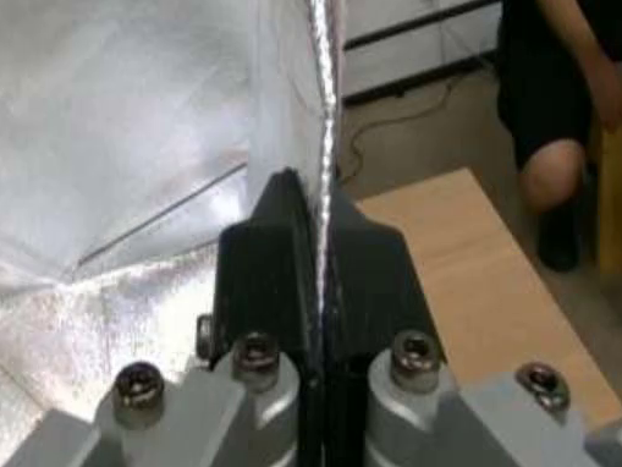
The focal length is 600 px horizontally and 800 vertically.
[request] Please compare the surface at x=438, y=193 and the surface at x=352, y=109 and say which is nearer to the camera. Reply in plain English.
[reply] It's the surface at x=438, y=193.
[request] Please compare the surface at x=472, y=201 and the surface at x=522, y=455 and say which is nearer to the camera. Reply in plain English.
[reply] It's the surface at x=522, y=455.
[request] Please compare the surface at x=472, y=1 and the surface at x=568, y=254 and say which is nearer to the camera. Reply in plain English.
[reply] It's the surface at x=568, y=254.
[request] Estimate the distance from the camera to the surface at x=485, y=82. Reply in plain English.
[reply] It's about 2.84 meters away.
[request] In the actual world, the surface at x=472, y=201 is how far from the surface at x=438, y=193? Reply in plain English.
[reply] 0.05 meters or so.
